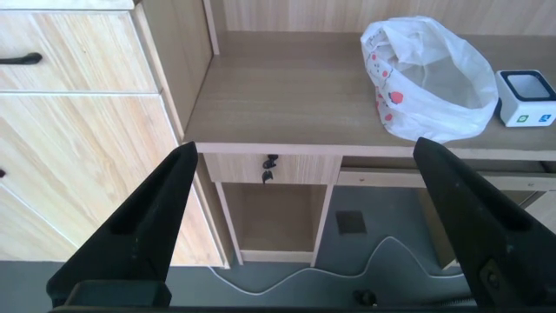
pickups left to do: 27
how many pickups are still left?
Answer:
27 pickups left
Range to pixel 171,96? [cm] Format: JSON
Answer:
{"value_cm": 49.2}
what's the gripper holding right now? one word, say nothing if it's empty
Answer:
nothing
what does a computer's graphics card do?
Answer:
it handles the work of drawing images and video for the screen.
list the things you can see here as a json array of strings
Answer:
["desk", "plastic bag", "small white device with a dark square top", "wooden cabinet", "drawer with keys in its lock", "open shelf", "cable", "gripper fingers"]
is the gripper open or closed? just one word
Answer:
open
